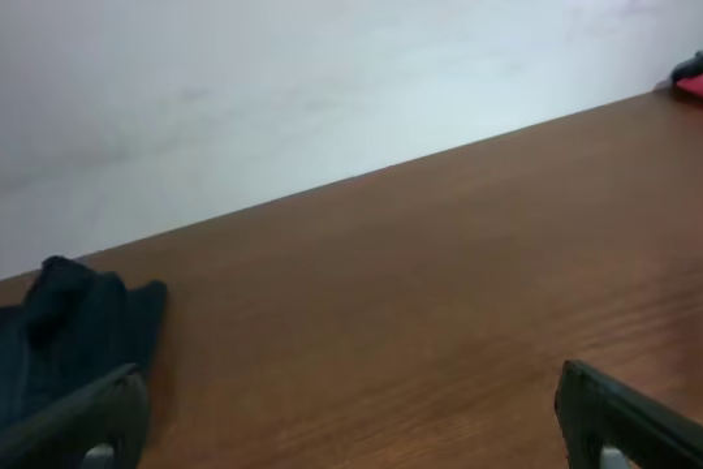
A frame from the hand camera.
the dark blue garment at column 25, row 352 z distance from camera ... 27.1 cm
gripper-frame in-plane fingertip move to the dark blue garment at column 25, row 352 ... 21.3 cm left, then 11.5 cm down
